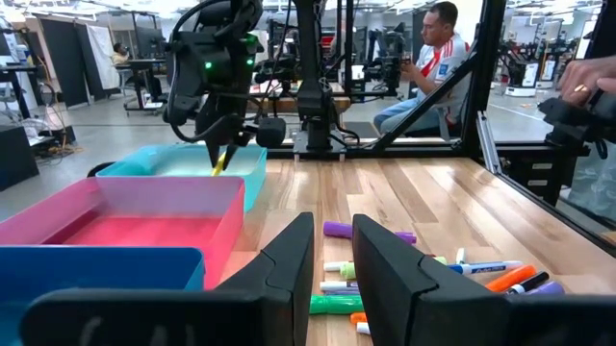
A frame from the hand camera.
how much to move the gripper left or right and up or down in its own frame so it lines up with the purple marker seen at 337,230 0.024 m to the right, 0.150 m down
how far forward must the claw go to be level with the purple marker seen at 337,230 roughly 0.261 m
